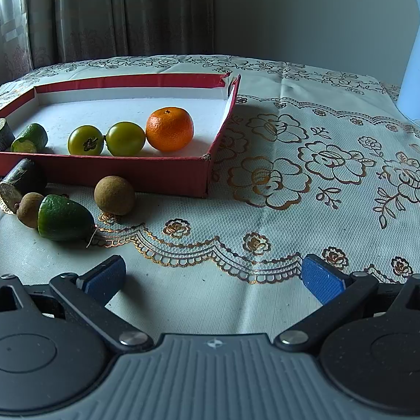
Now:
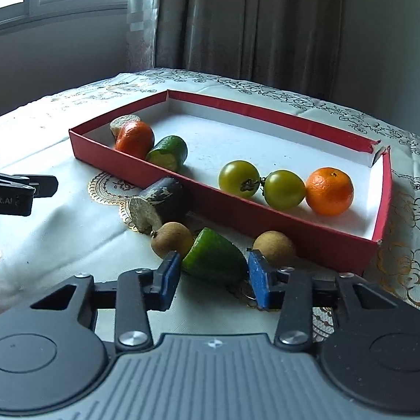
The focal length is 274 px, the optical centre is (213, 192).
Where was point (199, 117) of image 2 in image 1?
[63, 102]
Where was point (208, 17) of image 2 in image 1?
[74, 7]
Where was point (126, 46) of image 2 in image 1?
[5, 56]
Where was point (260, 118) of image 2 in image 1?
[114, 86]
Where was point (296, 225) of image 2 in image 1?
[123, 163]
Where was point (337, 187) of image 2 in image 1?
[170, 122]
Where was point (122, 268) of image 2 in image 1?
[2, 245]
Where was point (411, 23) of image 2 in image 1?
out of view
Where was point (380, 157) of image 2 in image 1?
[232, 88]
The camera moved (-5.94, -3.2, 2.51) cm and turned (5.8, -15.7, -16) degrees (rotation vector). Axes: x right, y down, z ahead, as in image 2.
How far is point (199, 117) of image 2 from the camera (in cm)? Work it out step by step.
Match in image 1: (63, 102)
Lens distortion: too large to triangulate
Depth by eye ≈ 38.6 cm
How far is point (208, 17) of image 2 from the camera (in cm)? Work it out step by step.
Match in image 1: (74, 7)
Lens distortion: too large to triangulate
Depth by eye ≈ 71.8 cm
